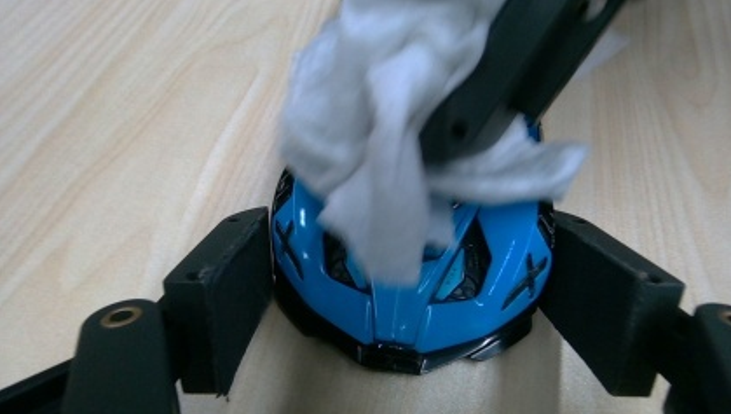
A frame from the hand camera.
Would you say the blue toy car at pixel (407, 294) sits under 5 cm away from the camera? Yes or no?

no

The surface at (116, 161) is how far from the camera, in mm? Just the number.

128

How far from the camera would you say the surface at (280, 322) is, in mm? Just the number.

99

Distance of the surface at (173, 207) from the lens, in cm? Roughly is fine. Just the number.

12

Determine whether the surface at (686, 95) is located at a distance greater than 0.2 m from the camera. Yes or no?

no

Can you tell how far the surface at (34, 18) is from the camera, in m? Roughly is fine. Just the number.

0.17

